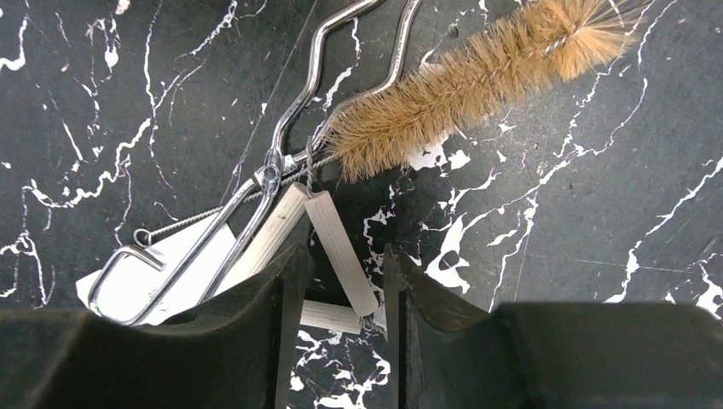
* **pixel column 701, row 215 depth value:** 131 millimetres
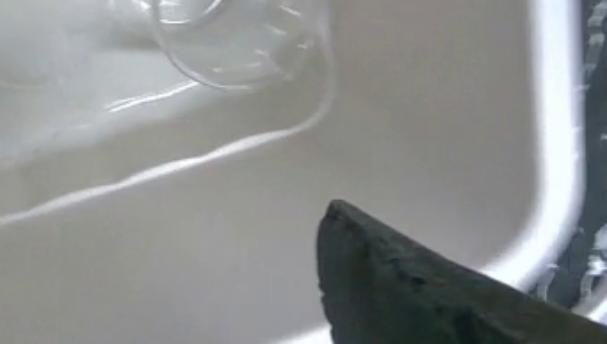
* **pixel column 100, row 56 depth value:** 294 millimetres
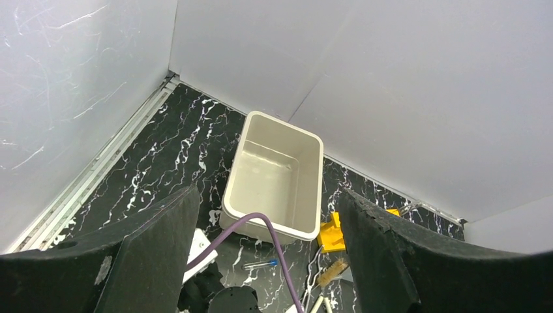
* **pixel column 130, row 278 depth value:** 79 millimetres
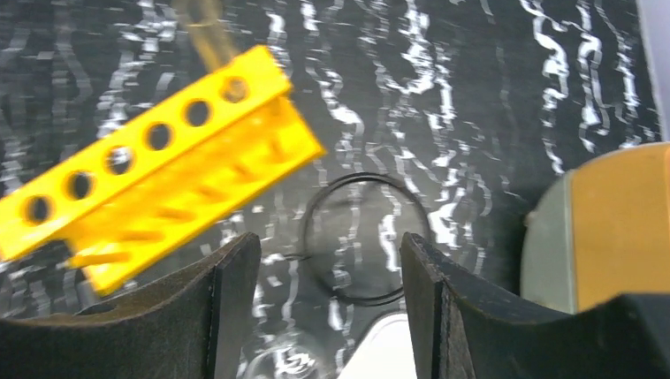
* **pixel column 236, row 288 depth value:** 116 millimetres
